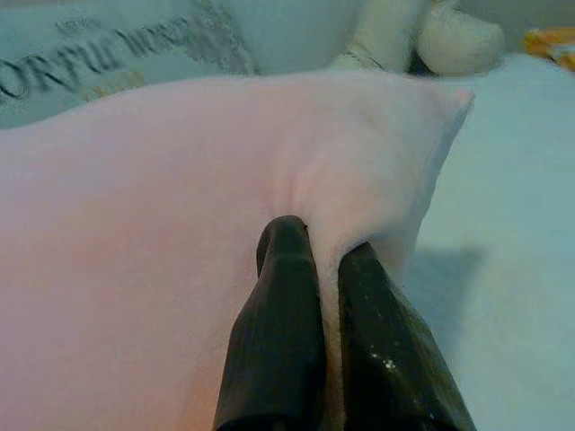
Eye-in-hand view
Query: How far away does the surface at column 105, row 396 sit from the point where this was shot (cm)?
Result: I'd estimate 8.8cm.
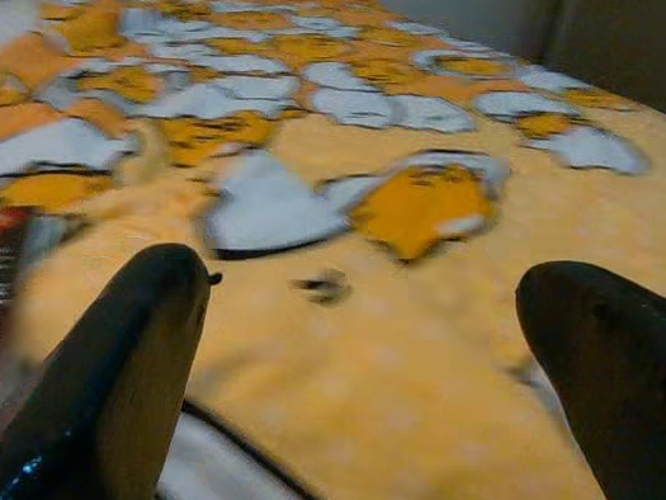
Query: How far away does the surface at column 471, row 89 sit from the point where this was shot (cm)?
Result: I'd estimate 70.0cm.
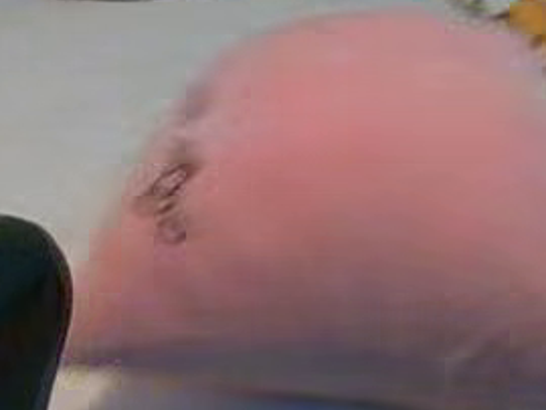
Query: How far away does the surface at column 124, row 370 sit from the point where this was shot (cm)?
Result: I'd estimate 33.1cm.
